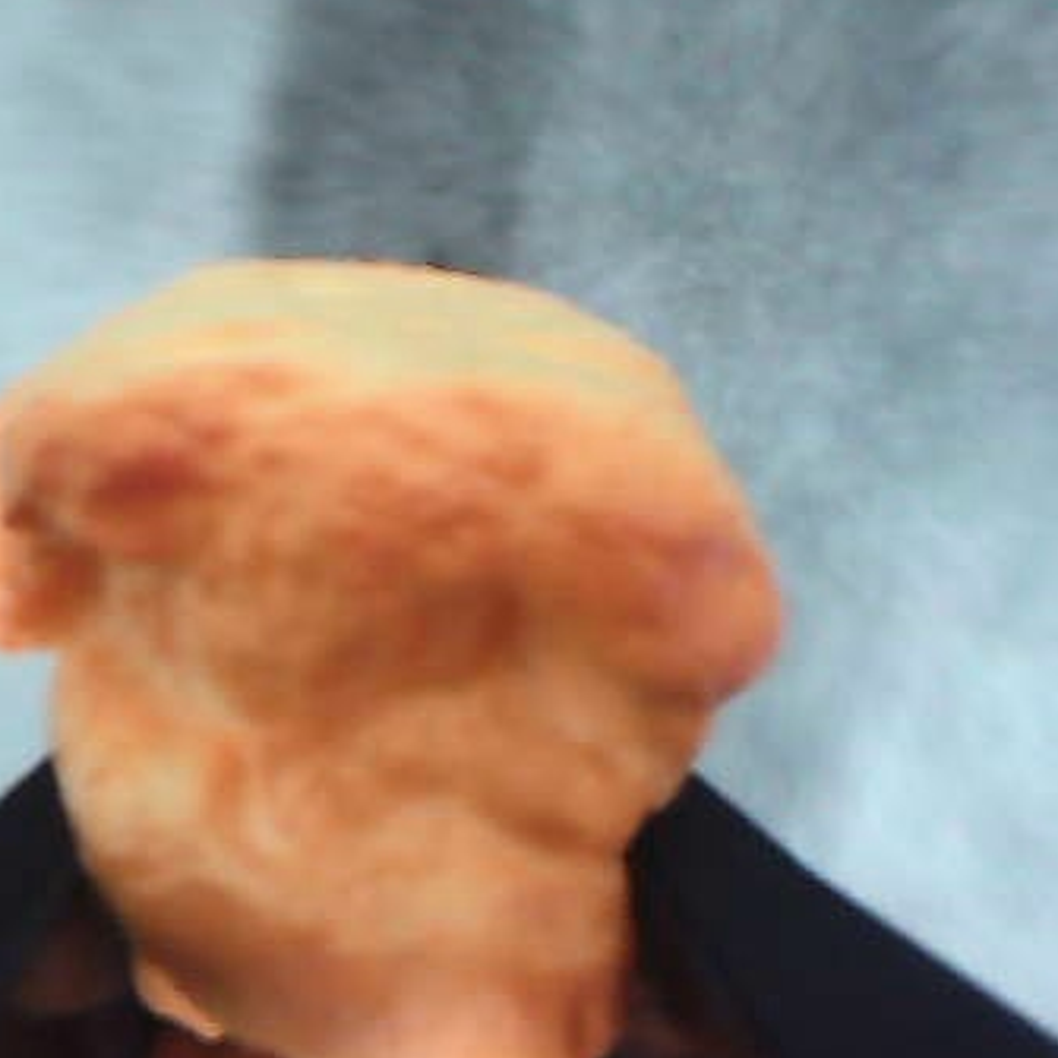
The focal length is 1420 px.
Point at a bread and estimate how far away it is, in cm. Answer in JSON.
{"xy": [371, 652], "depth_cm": 7.6}
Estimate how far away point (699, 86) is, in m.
0.122
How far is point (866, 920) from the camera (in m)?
0.079
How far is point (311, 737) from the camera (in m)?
0.076
